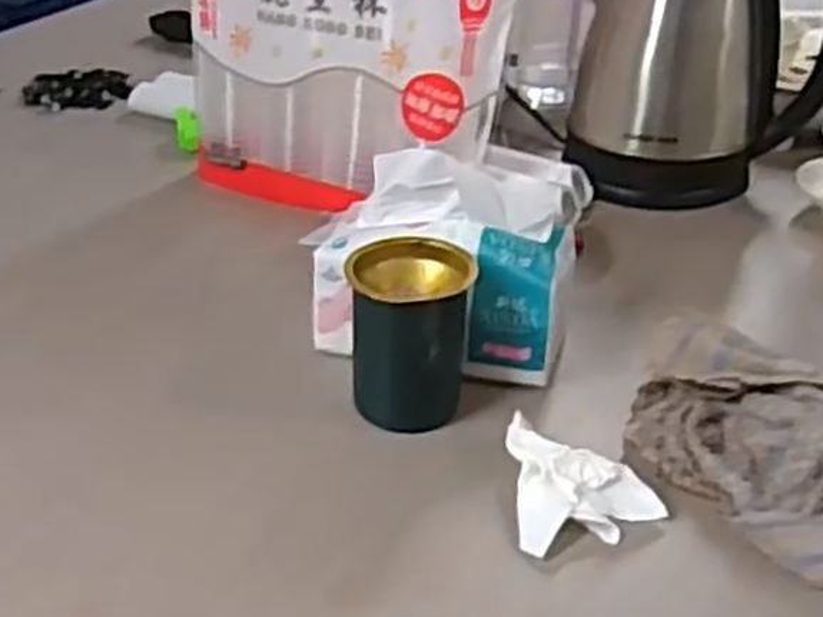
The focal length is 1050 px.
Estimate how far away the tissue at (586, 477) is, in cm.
59.2
